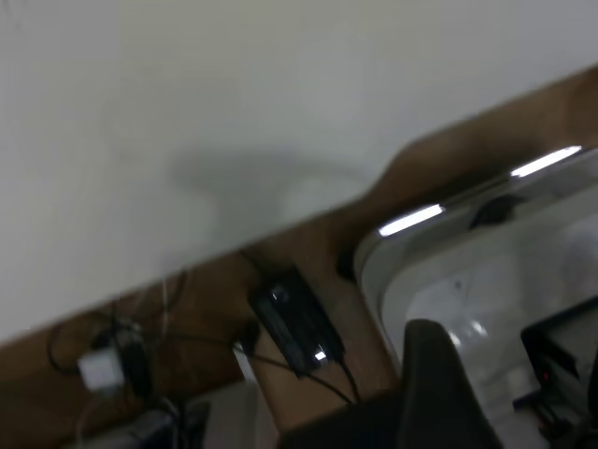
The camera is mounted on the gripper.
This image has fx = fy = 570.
pixel x=90, y=386 camera depth: 47.9 in
lens-to-pixel x=462, y=41 distance: 17.0 in
range delta pixel x=97, y=362 minus pixel x=233, y=32: 30.8 in
